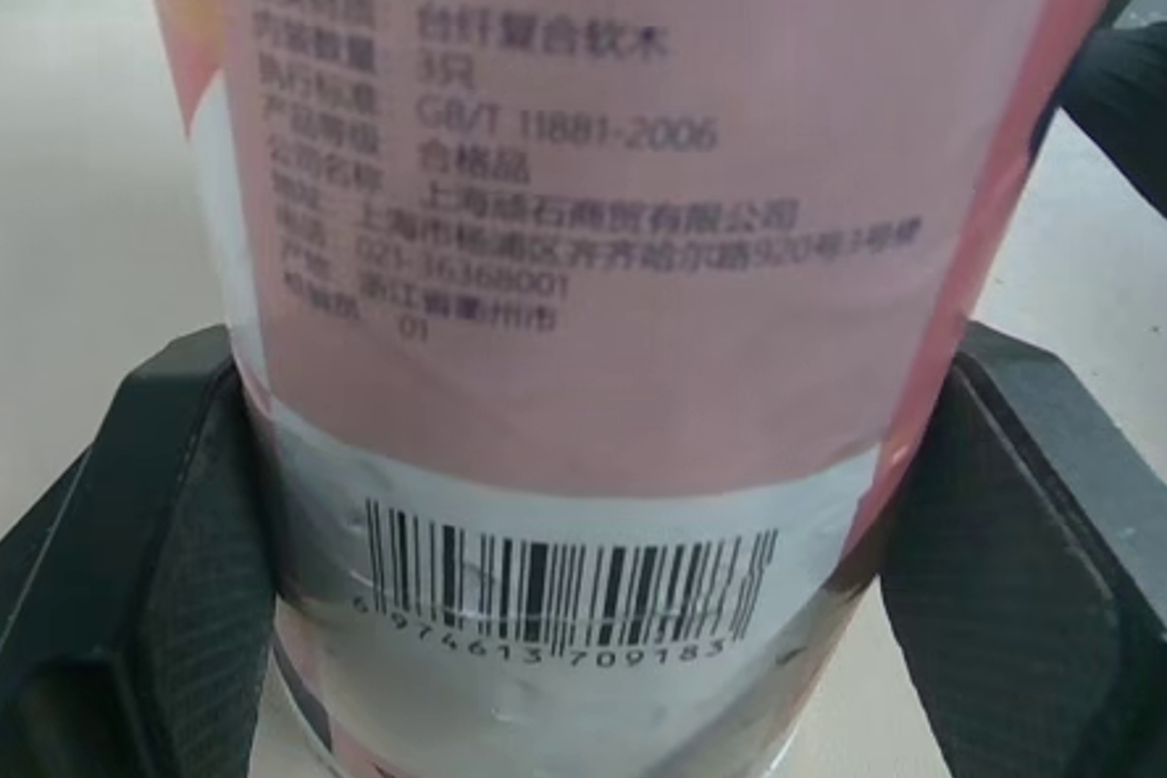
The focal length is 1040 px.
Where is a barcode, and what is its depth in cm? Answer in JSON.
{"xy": [561, 597], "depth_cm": 6.6}
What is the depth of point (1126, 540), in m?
0.059
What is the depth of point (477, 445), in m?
0.060
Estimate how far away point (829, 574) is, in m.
0.072
